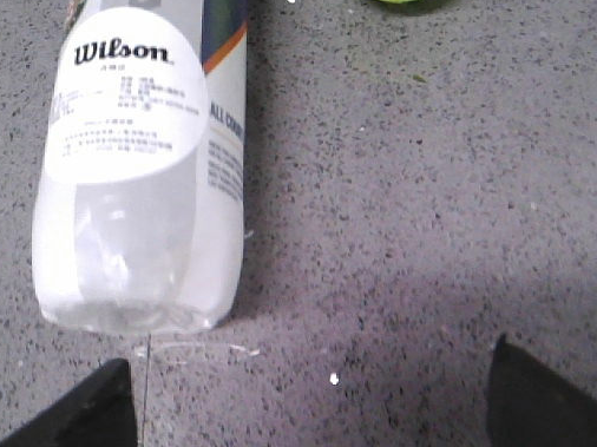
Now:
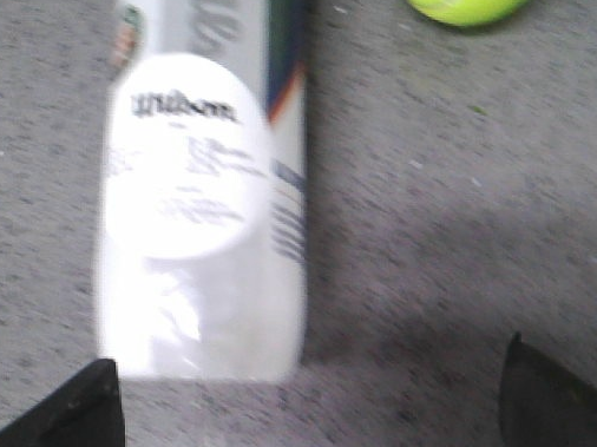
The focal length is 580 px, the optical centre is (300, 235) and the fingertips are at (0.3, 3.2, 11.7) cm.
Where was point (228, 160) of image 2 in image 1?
[160, 96]
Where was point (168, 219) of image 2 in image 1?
[99, 149]
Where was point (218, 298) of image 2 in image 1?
[148, 221]
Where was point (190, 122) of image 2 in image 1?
[127, 64]
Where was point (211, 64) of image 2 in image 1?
[150, 14]
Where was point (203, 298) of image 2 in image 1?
[132, 221]
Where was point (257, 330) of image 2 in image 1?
[188, 253]
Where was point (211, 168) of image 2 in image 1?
[144, 102]
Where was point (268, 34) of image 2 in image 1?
out of view
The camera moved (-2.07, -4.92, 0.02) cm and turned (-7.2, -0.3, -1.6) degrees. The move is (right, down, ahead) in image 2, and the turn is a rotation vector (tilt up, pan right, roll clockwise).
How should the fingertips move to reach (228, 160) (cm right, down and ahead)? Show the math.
In image 1: (160, 96)
Lens distortion: small
Without the rotation = (160, 96) rotated by (7.2, 0.3, 1.6) degrees = (163, 12)
Disparity in y = 12 - 160 = -148 px
Pixels from centre = 12 - 235 = -223 px
Depth = (focal length × move down - pixels from centre × move ahead) / disparity = (580 × (-4.92) - (-223) × 0.02) / (-148) = (-2853.6 - (-4.46)) / (-148) = -2849.14 / (-148) = 19.3 cm
Right of the camera = (x - centre x) × depth / focal length = (228 - 300) × 19.3 / 580 = -2.4 cm
Down from the camera = (y - centre y) × depth / focal length = (160 - 235) × 19.3 / 580 = -2.5 cm
Offset = (right, down, depth) - fingertips = (-2.4, -2.5, 19.3) - (0.3, 3.2, 11.7) = (-2.7, -5.7, 7.6) cm
If I closed now, would that point be between the fingertips? no
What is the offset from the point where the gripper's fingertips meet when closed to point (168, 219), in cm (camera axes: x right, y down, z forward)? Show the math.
In image 1: (99, 149)
Lens distortion: small
Without the rotation = (99, 149) rotated by (7.2, 0.3, 1.6) degrees = (100, 67)
Disparity in y = 67 - 219 = -152 px
Pixels from centre = 67 - 235 = -168 px
Depth = (focal length × move down - pixels from centre × move ahead) / disparity = (580 × (-4.92) - (-168) × 0.02) / (-152) = (-2853.6 - (-3.36)) / (-152) = -2850.24 / (-152) = 18.8 cm
Right of the camera = (x - centre x) × depth / focal length = (168 - 300) × 18.8 / 580 = -4.3 cm
Down from the camera = (y - centre y) × depth / focal length = (219 - 235) × 18.8 / 580 = -0.5 cm
Offset = (right, down, depth) - fingertips = (-4.3, -0.5, 18.8) - (0.3, 3.2, 11.7) = (-4.6, -3.7, 7.1) cm
If I closed now, would that point be between the fingertips? no
